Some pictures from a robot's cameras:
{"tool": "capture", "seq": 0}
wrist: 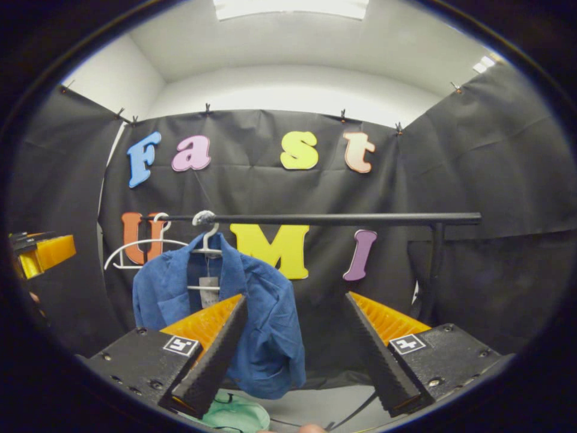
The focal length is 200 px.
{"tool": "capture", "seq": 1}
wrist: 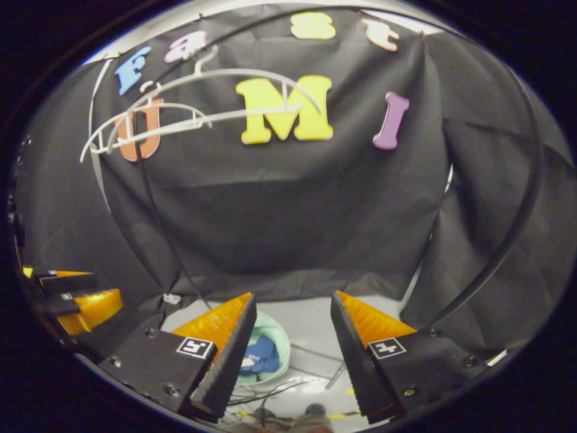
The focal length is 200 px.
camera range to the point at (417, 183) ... 28.6 inches
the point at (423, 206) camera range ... 30.8 inches
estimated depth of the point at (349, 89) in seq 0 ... 51.5 inches
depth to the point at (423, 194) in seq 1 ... 29.6 inches
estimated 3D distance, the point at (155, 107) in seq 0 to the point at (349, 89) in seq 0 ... 69.5 inches
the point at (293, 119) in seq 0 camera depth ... 37.5 inches
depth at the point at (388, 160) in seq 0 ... 38.1 inches
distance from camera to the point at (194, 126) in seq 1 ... 21.3 inches
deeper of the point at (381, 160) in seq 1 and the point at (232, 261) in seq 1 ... the point at (232, 261) in seq 1
